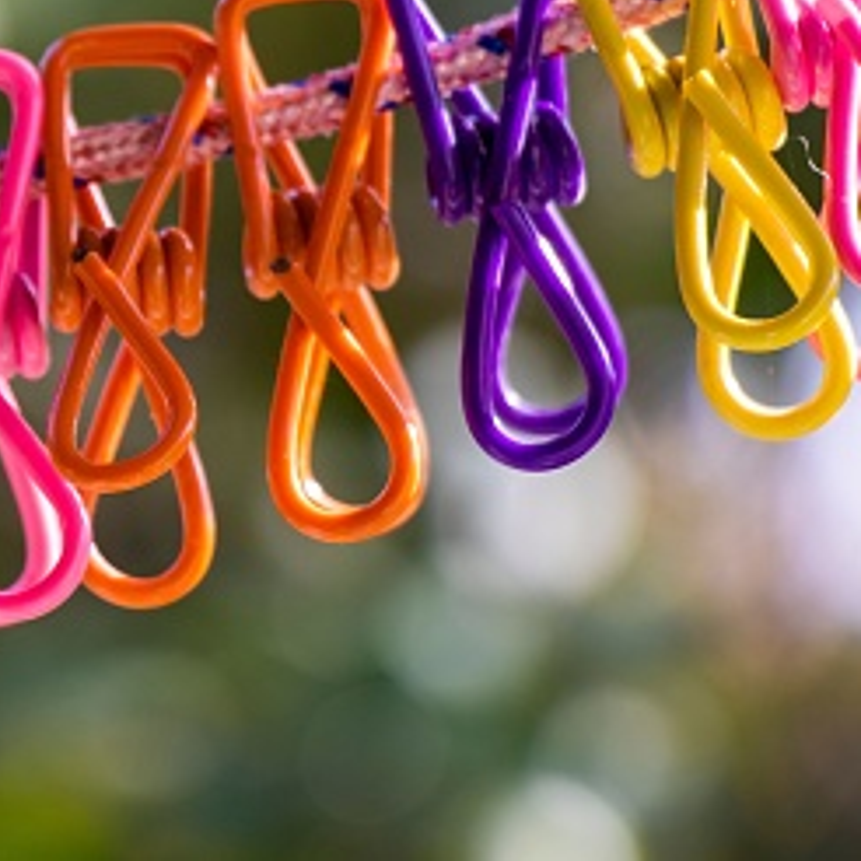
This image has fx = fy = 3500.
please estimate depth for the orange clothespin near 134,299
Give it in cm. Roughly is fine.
33 centimeters.

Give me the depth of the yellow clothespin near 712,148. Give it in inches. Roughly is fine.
It's 12 inches away.

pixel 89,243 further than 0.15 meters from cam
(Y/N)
Y

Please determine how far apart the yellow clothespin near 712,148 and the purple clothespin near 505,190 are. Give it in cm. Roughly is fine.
About 2 centimeters.

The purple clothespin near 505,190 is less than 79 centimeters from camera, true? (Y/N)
Y

